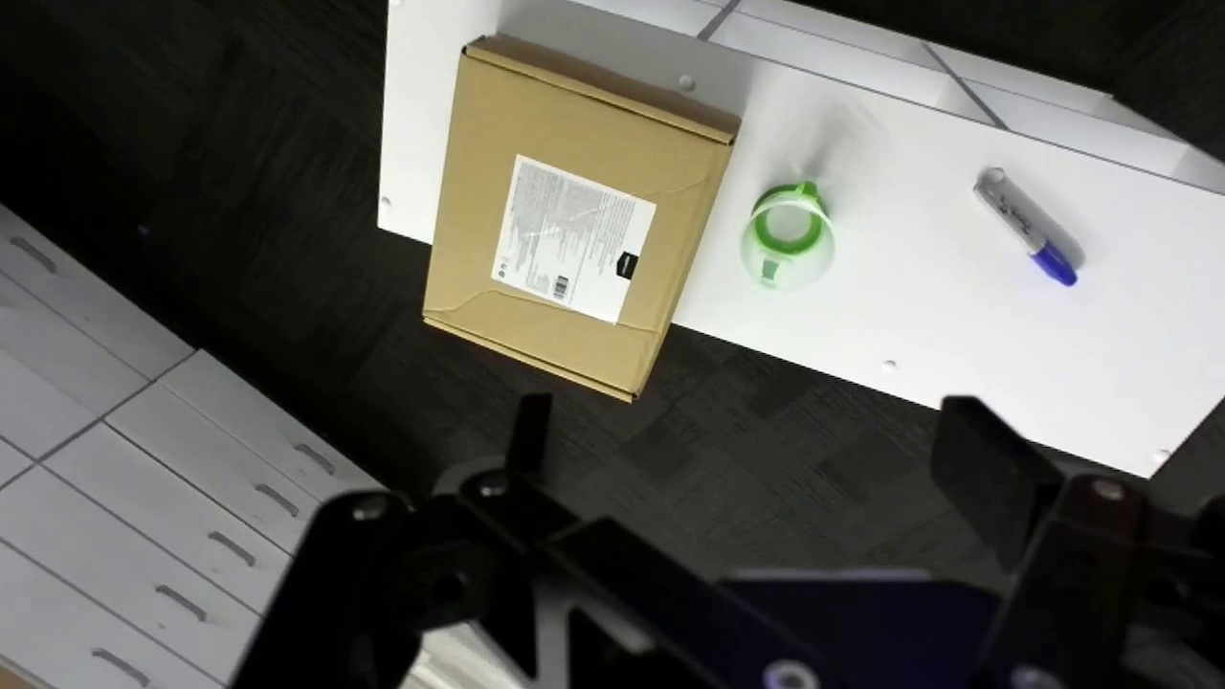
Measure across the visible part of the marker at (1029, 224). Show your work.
True size ≈ 13.3 cm
Opposite edges: (984, 171), (1076, 279)
Size in the image = √((1076 - 984)² + (279 - 171)²) = 142 px
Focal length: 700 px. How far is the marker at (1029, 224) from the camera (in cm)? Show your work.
Depth = focal length · true size / size in the image = 700 · 13.3 / 142 = 65.6 cm
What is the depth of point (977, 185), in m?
0.652
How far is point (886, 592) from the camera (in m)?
0.095
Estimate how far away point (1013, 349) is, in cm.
72.7
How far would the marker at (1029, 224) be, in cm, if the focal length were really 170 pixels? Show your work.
Depth = focal length · true size / size in the image = 170 · 13.3 / 142 = 15.9 cm
